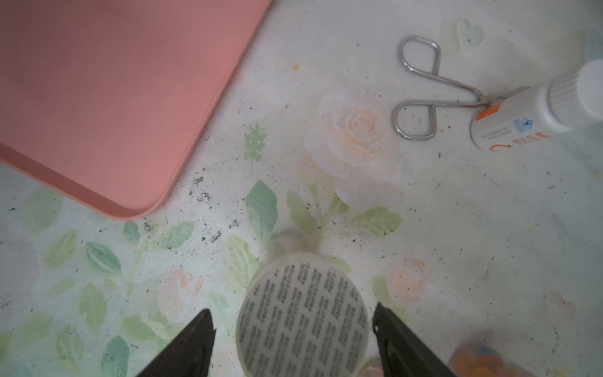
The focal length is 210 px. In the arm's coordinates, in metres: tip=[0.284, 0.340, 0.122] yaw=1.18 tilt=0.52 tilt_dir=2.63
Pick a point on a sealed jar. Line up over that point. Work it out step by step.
Sealed jar: at (303, 287)
Going straight down, the gripper lands at: (297, 317)
Error right in the picture ≈ 0.003 m
Error up in the picture ≈ 0.013 m
Picture right, in the arm's axes = (cos(yaw), sin(yaw)) = (cos(1.18), sin(1.18)) = (0.381, 0.925)
Picture up, in the arm's axes = (-sin(yaw), cos(yaw)) = (-0.925, 0.381)
Move = error right * picture right + error up * picture up = 0.003 * (0.381, 0.925) + 0.013 * (-0.925, 0.381) = (-0.011, 0.008) m
New position = tip + move = (0.284, 0.340) + (-0.011, 0.008) = (0.273, 0.348) m
Distance to move = sqrt((-0.011)^2 + 0.008^2) = 0.014 m
Lined up to begin with (within 0.02 m)? 0.014 < 0.02, so yes
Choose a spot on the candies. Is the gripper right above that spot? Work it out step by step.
Candies: at (483, 359)
Going straight down, the gripper lands at: (297, 317)
Error right in the picture ≈ 0.182 m
Error up in the picture ≈ -0.083 m
Picture right, in the arm's axes = (cos(yaw), sin(yaw)) = (cos(1.18), sin(1.18)) = (0.381, 0.925)
Picture up, in the arm's axes = (-sin(yaw), cos(yaw)) = (-0.925, 0.381)
Move = error right * picture right + error up * picture up = 0.182 * (0.381, 0.925) + (-0.083) * (-0.925, 0.381) = (0.146, 0.137) m
New position = tip + move = (0.284, 0.340) + (0.146, 0.137) = (0.430, 0.477) m
Distance to move = sqrt(0.146^2 + 0.137^2) = 0.200 m
Lined up (within 0.02 m)? 0.200 >= 0.02, so no
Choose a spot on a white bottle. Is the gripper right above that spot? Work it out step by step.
White bottle: at (521, 111)
Going straight down, the gripper lands at: (297, 317)
Error right in the picture ≈ 0.192 m
Error up in the picture ≈ 0.124 m
Picture right, in the arm's axes = (cos(yaw), sin(yaw)) = (cos(1.18), sin(1.18)) = (0.381, 0.925)
Picture up, in the arm's axes = (-sin(yaw), cos(yaw)) = (-0.925, 0.381)
Move = error right * picture right + error up * picture up = 0.192 * (0.381, 0.925) + 0.124 * (-0.925, 0.381) = (-0.042, 0.225) m
New position = tip + move = (0.284, 0.340) + (-0.042, 0.225) = (0.242, 0.565) m
Distance to move = sqrt((-0.042)^2 + 0.225^2) = 0.229 m
Lined up (within 0.02 m)? 0.229 >= 0.02, so no
